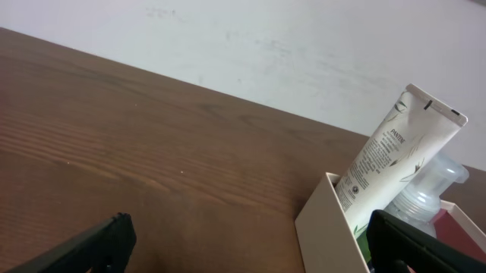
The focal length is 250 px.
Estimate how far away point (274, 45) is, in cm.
55.9
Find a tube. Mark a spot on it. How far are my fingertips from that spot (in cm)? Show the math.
Where the fingertips would meet: at (242, 224), depth ≈ 9.5 cm
Tube: at (421, 124), depth ≈ 20.5 cm
Forward = object depth - fingertip depth = 20.5 - 9.5 = 11.0 cm
Right of the fingertips ≈ 14.9 cm
Down from the fingertips ≈ -4.4 cm
Distance = √(forward² + right² + down²) = √(11.0² + 14.9² + (-4.4)²) = 19.0 cm
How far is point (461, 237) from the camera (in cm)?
30.2
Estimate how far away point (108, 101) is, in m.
0.44
